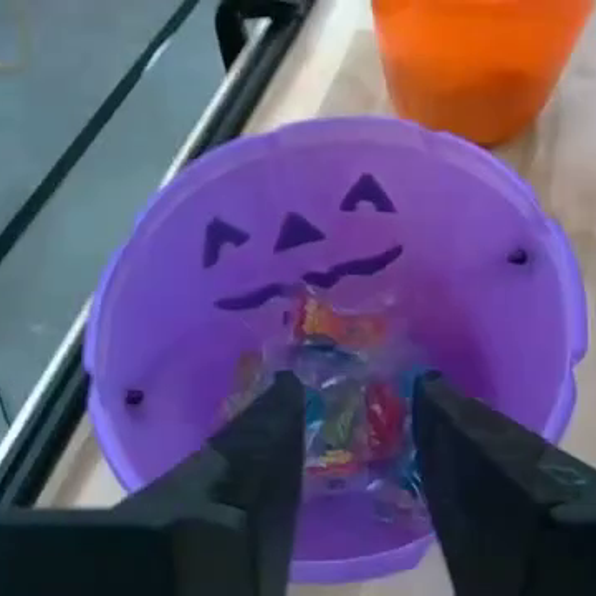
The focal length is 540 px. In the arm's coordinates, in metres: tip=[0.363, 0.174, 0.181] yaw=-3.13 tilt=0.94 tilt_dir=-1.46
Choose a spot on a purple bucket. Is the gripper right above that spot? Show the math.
Purple bucket: at (396, 191)
Going straight down, the gripper lands at: (386, 550)
Error right in the picture ≈ 0.019 m
Error up in the picture ≈ 0.140 m
Picture right, in the arm's axes = (cos(yaw), sin(yaw)) = (cos(-3.13), sin(-3.13)) = (-1.000, -0.012)
Picture up, in the arm's axes = (-sin(yaw), cos(yaw)) = (0.012, -1.000)
Move = error right × picture right + error up × picture up = 0.019 × (-1.000, -0.012) + 0.140 × (0.012, -1.000) = (-0.017, -0.140) m
New position = tip + move = (0.363, 0.174) + (-0.017, -0.140) = (0.346, 0.034) m
Distance to move = √((-0.017)² + (-0.140)²) = 0.141 m
Lined up (within 0.02 m)? 0.141 ≥ 0.02, so no
